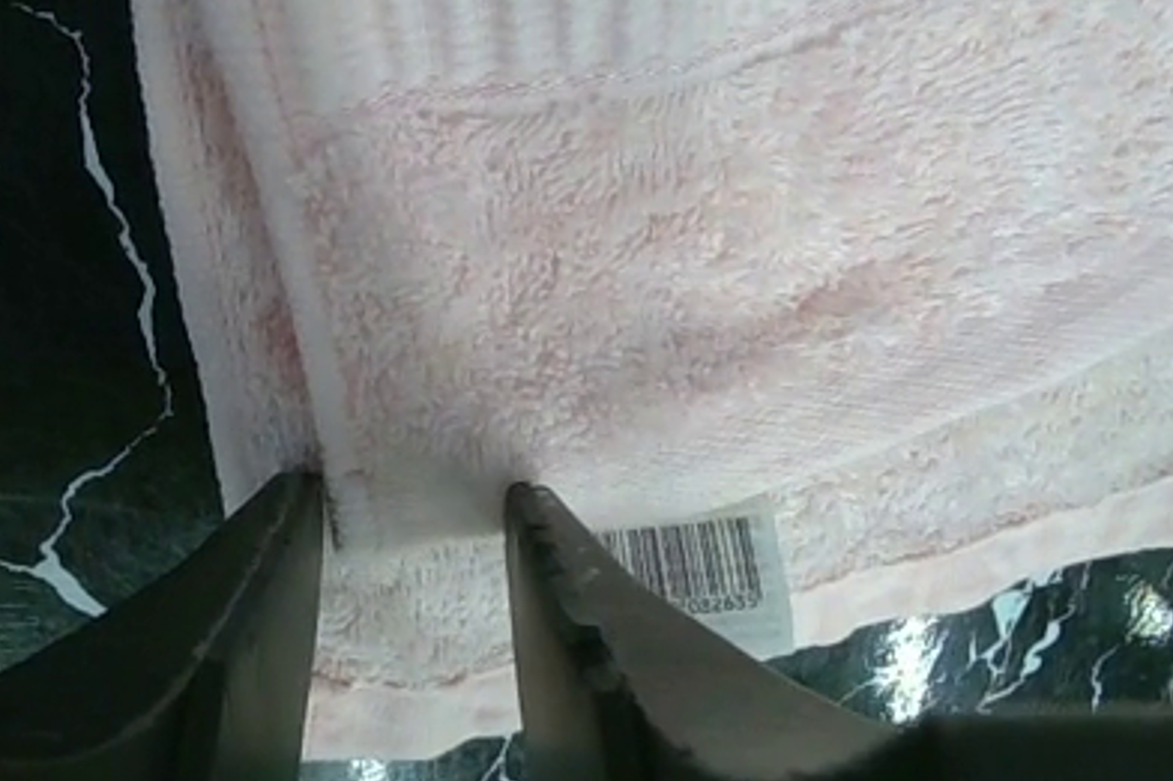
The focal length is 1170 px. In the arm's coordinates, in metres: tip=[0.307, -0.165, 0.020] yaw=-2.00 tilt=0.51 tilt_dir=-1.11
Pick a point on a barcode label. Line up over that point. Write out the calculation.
Barcode label: at (692, 561)
Spot straight below the gripper: (393, 487)
Error right in the image ≈ 0.048 m
Error up in the image ≈ -0.022 m
Image right, in the arm's axes = (cos(yaw), sin(yaw)) = (cos(-2.00), sin(-2.00)) = (-0.416, -0.909)
Image up, in the arm's axes = (-sin(yaw), cos(yaw)) = (0.909, -0.416)
Move = error right · image right + error up · image up = 0.048 · (-0.416, -0.909) + (-0.022) · (0.909, -0.416) = (-0.040, -0.034) m
Target = tip + move = (0.307, -0.165) + (-0.040, -0.034) = (0.267, -0.199) m
Distance to move = √((-0.040)² + (-0.034)²) = 0.052 m
Lined up already (within 0.02 m)? 0.052 ≥ 0.02, so no
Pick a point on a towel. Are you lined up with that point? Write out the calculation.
Towel: at (752, 88)
Spot straight below the gripper: (393, 487)
Error right in the image ≈ 0.046 m
Error up in the image ≈ 0.052 m
Image right, in the arm's axes = (cos(yaw), sin(yaw)) = (cos(-2.00), sin(-2.00)) = (-0.416, -0.909)
Image up, in the arm's axes = (-sin(yaw), cos(yaw)) = (0.909, -0.416)
Move = error right · image right + error up · image up = 0.046 · (-0.416, -0.909) + 0.052 · (0.909, -0.416) = (0.028, -0.063) m
Target = tip + move = (0.307, -0.165) + (0.028, -0.063) = (0.335, -0.228) m
Distance to move = √(0.028² + (-0.063)²) = 0.069 m
Lined up (within 0.02 m)? 0.069 ≥ 0.02, so no
